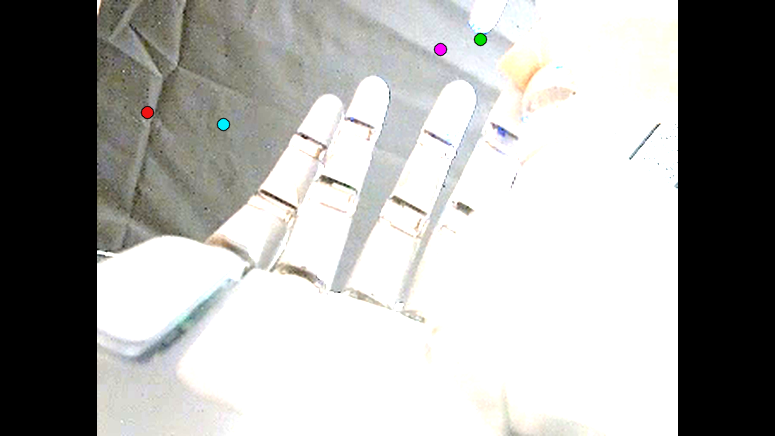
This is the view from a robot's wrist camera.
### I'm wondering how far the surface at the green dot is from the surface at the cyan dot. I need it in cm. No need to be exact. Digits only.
50

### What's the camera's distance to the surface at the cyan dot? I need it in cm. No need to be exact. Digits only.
69

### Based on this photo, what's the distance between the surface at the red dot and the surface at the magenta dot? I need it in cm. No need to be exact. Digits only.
53

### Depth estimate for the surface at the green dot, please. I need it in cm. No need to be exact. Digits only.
72

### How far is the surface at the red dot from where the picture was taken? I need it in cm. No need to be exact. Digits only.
65

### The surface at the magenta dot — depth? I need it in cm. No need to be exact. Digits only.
72

